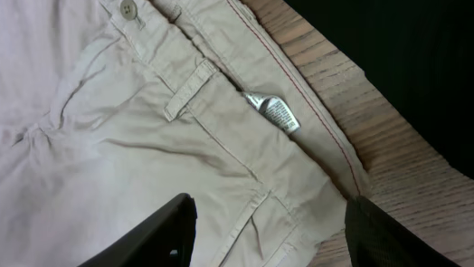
Which way should you move, and how far in each direction, so you point directly at the black garment at column 438, row 10?
=> Jog 8.7 cm to the right and 5.2 cm up.
From the fingertips, how far forward (along the gripper axis) is the black garment at column 438, row 10?
=> The black garment at column 438, row 10: 8.6 cm.
